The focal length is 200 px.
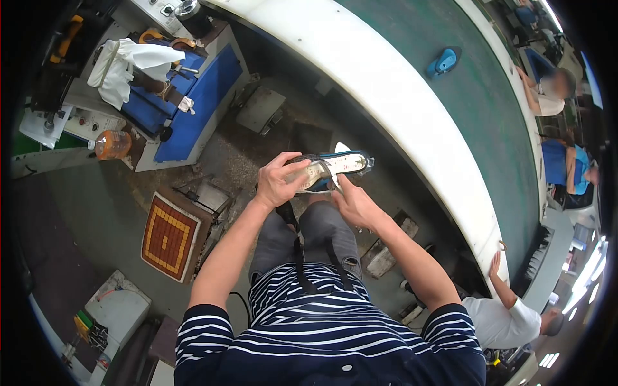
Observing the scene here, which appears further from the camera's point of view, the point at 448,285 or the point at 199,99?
the point at 199,99

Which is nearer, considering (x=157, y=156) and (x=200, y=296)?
(x=200, y=296)

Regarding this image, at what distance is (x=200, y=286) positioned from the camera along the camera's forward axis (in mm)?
293

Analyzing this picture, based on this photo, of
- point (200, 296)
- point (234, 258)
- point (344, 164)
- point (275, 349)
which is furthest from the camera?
point (344, 164)

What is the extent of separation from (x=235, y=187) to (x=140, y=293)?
5.082 ft

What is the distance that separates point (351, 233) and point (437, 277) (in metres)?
0.426

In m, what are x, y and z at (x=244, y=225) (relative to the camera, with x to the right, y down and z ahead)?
(-0.140, 0.069, 0.387)

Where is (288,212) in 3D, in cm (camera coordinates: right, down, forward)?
(-15.5, 13.1, 126.0)

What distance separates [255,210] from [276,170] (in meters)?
0.094

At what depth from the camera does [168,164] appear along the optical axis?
74.0cm

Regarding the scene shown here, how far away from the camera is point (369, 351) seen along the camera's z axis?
0.188m

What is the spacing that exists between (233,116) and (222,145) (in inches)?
7.89

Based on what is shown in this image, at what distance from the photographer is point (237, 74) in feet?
2.705

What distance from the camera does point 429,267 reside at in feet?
1.031

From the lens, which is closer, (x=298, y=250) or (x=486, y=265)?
(x=298, y=250)

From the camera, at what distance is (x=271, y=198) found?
0.409 metres

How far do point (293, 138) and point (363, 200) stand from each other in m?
0.922

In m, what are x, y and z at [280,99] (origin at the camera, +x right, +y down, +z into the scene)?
(-0.175, -0.507, 0.995)

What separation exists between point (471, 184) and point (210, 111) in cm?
121.7

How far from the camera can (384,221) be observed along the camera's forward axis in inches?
14.30

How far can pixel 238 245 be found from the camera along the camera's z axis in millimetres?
370

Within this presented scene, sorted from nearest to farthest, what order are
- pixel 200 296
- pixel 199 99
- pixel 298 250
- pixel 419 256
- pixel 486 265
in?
pixel 200 296
pixel 419 256
pixel 298 250
pixel 199 99
pixel 486 265

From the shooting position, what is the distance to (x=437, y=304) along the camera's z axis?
28.9cm
